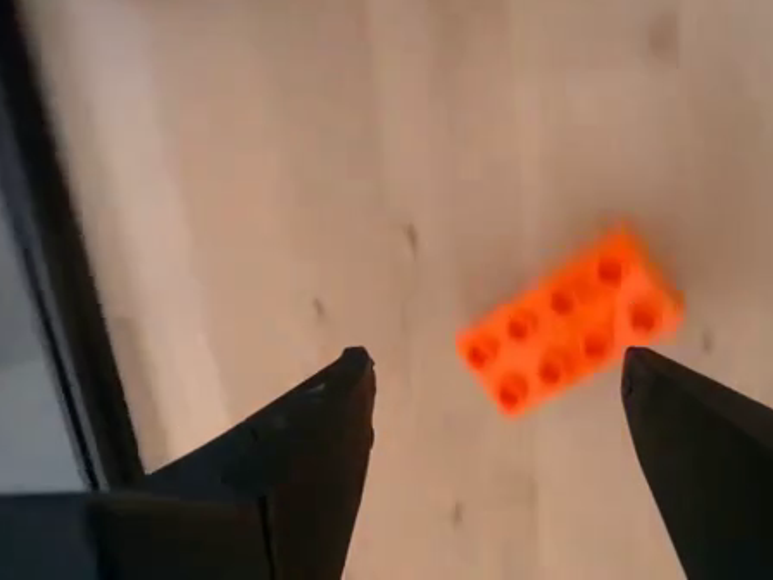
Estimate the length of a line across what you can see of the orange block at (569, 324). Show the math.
Physical span ~ 3.2 cm
Edges: (538, 279), (601, 370)
Span in pixels = sqrt((601 - 538)**2 + (370 - 279)**2) = 111 px
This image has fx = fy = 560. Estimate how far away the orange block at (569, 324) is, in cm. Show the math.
Depth = focal length * physical span / span in pixels = 560 * 3.2 / 111 = 16.1 cm
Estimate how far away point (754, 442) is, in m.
0.069
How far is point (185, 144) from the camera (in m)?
0.220
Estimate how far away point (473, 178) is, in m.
0.180
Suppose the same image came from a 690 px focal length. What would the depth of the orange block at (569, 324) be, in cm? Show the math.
Depth = focal length * physical span / span in pixels = 690 * 3.2 / 111 = 19.9 cm
